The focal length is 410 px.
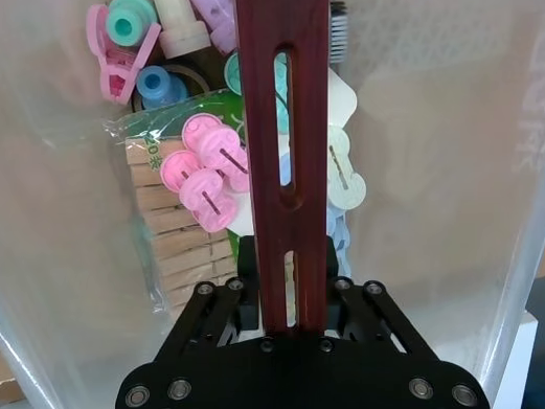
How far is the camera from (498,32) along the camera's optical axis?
267mm

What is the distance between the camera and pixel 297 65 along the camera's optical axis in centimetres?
9.5

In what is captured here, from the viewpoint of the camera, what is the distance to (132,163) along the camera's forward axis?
0.231m

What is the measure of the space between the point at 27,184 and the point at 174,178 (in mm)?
105

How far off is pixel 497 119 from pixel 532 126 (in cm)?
3.2

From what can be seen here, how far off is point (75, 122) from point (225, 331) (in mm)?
158

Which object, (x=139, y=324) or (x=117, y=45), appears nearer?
(x=117, y=45)

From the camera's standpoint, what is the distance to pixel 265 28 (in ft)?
0.295

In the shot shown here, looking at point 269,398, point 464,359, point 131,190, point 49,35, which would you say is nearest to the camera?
point 269,398

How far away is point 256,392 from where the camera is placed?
0.353 feet

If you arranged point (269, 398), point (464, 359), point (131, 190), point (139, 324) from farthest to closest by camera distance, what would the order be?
1. point (464, 359)
2. point (139, 324)
3. point (131, 190)
4. point (269, 398)

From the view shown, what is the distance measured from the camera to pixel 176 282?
0.263 m

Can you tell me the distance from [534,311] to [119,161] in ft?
4.156

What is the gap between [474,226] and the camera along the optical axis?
0.342 metres

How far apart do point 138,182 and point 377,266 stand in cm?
20.6

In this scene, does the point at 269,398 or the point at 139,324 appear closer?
the point at 269,398

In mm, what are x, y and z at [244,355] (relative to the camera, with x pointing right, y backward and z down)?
(-8, -120, 44)

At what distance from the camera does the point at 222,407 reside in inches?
4.07

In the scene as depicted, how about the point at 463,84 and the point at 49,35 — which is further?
the point at 463,84

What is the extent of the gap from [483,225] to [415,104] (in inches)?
5.23

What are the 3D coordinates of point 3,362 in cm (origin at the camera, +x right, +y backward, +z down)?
(-22.3, -32.9, 13.1)

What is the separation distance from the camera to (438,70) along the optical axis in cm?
27.0

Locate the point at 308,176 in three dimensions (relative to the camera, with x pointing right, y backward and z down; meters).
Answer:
(0.009, -0.109, -0.007)
